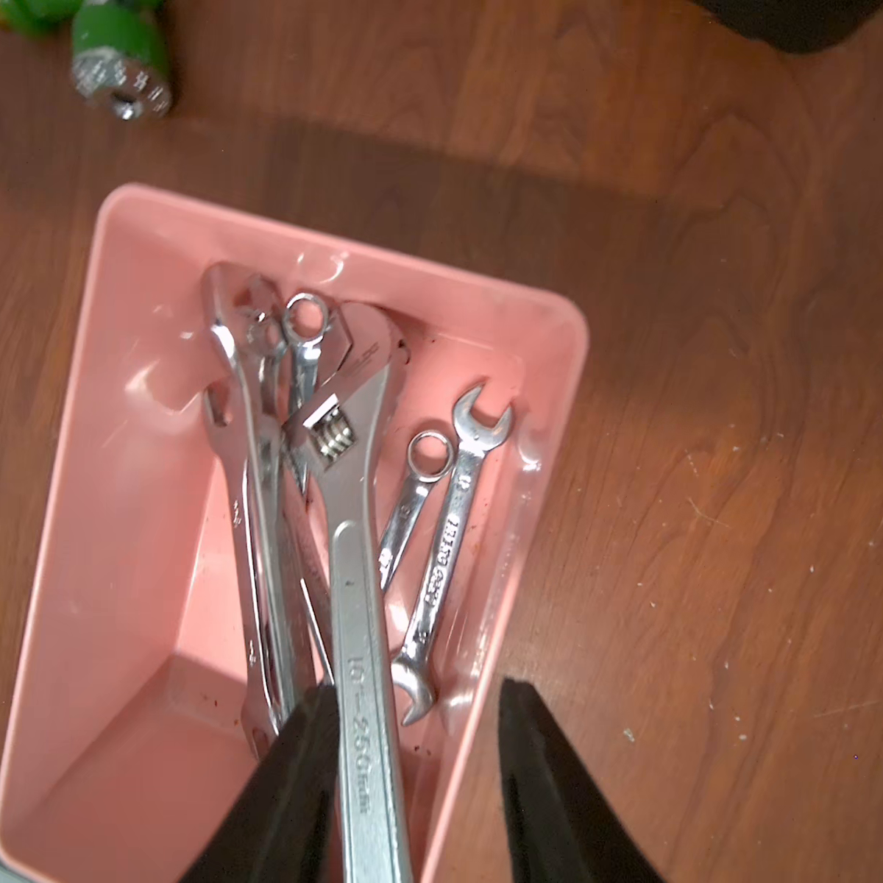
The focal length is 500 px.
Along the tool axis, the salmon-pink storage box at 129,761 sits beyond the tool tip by 0.07 meters.
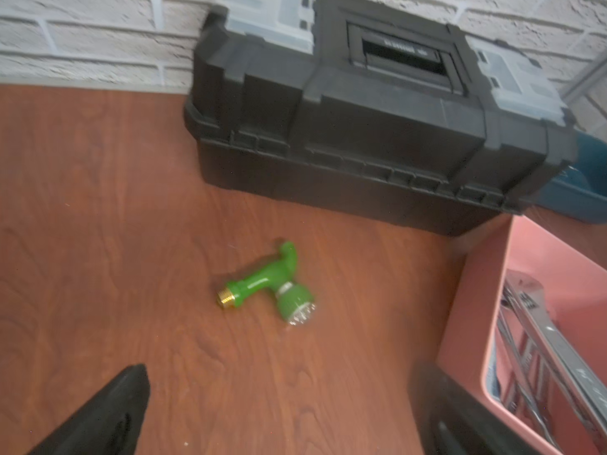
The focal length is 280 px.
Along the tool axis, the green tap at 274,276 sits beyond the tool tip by 0.18 meters.
